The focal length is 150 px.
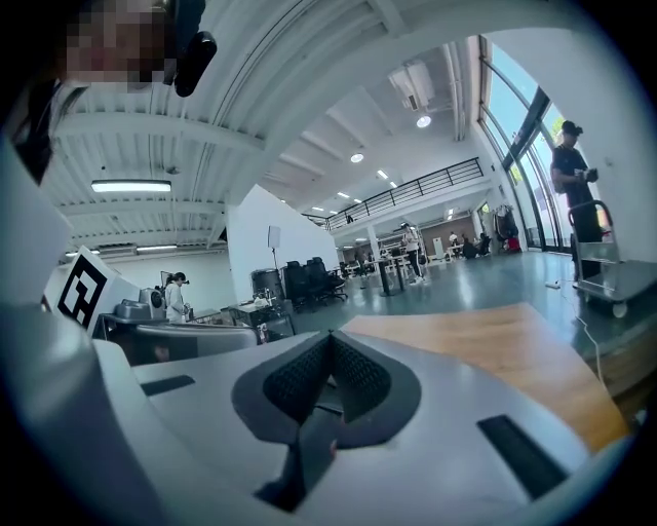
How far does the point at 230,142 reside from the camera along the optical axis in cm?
137.6

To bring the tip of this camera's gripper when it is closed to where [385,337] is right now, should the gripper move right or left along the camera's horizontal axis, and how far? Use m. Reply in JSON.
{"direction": "right", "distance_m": 0.260}

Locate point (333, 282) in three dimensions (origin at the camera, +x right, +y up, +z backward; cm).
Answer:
(2.1, -61.0, -372.9)

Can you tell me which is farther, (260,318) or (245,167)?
(245,167)

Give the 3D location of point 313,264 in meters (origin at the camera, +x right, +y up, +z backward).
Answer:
(-0.484, -0.196, -3.982)

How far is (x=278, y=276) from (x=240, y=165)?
7.531ft

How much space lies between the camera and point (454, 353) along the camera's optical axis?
395 millimetres

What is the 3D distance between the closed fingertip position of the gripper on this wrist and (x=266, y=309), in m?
1.64

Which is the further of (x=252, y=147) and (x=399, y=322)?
(x=252, y=147)

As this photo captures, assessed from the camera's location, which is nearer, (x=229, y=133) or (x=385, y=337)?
(x=385, y=337)

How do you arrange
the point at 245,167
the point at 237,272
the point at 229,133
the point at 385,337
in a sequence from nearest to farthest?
the point at 385,337
the point at 229,133
the point at 245,167
the point at 237,272

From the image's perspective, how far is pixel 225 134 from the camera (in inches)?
50.84

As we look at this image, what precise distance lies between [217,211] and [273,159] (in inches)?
77.77

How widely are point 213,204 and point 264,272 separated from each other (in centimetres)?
185.4

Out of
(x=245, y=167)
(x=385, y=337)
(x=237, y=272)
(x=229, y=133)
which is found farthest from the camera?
(x=237, y=272)

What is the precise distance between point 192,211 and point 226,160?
4.773 ft

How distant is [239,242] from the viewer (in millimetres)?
2841

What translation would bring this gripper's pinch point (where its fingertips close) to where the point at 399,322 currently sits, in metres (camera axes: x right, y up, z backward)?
(0.383, -0.310, -0.679)

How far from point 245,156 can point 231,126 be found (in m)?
0.57

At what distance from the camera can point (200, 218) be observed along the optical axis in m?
3.15

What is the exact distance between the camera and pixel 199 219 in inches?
125.41

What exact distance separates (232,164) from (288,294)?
9.406 ft

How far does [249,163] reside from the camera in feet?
6.24

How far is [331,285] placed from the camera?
3650 millimetres

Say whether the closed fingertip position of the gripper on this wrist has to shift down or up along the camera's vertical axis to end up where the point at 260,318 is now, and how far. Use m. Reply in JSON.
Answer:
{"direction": "down", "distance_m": 0.577}

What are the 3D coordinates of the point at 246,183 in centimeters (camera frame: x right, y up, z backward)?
(-138.8, 119.7, -219.2)

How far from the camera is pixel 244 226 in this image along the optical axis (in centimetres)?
300.5
